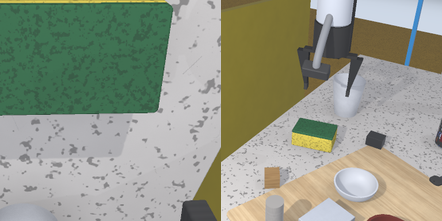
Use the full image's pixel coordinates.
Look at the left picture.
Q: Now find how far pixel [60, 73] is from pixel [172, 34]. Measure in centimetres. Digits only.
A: 8.0
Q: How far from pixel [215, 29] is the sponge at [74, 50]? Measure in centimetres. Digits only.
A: 9.6
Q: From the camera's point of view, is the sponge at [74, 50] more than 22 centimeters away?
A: Nope.
